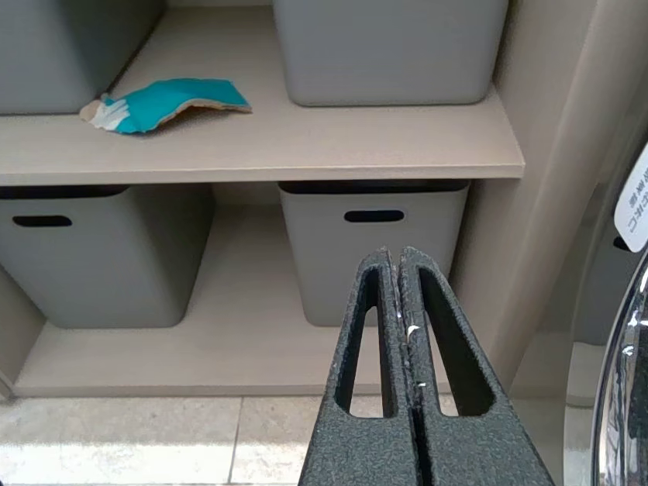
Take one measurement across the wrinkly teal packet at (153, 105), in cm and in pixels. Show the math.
Actual span ≈ 17.7 cm
Edge pixels: (84, 119), (237, 90)
Span in pixels = √((237 − 84)² + (119 − 90)²) = 156 px
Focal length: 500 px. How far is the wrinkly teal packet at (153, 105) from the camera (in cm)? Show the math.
Depth = focal length × actual span ÷ span in pixels = 500 × 17.7 ÷ 156 = 56.7 cm
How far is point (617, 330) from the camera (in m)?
0.299
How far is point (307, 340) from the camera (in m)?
0.853
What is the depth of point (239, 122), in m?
0.560
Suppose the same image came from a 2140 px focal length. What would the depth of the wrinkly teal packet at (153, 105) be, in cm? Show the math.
Depth = focal length × actual span ÷ span in pixels = 2140 × 17.7 ÷ 156 = 242.8 cm
